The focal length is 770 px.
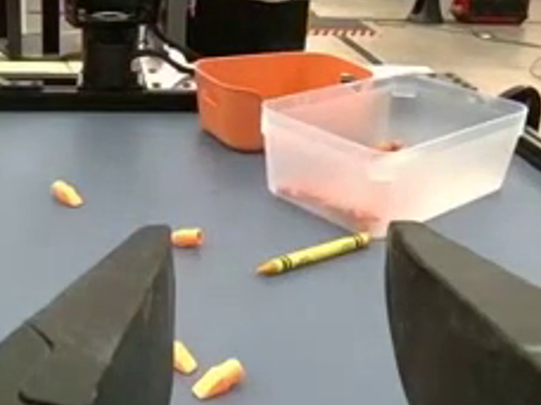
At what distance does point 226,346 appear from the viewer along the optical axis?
40.7cm

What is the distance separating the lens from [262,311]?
44.0cm

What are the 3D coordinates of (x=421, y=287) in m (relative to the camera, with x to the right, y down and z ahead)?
(0.018, 0.010, 0.095)

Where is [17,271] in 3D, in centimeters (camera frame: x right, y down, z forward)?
(-15.3, 4.1, 45.7)

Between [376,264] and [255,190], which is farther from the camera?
[255,190]

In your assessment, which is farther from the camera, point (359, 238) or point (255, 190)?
point (255, 190)

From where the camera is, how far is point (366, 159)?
1.665ft

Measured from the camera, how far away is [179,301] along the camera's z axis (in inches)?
17.34

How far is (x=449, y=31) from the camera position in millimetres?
4527

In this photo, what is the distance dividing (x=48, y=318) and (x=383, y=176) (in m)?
0.443

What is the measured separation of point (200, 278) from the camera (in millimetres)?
467

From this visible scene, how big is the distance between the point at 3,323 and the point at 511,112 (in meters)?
0.412

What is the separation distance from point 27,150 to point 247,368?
0.334 metres

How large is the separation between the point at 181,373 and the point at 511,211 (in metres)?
0.314

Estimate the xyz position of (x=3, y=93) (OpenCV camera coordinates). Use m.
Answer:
(-0.257, -0.105, 0.714)

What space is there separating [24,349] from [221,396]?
312mm

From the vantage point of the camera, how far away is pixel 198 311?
1.425 feet

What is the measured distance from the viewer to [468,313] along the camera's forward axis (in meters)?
0.083

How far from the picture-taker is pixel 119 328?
74mm

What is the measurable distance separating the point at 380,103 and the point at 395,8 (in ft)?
14.774
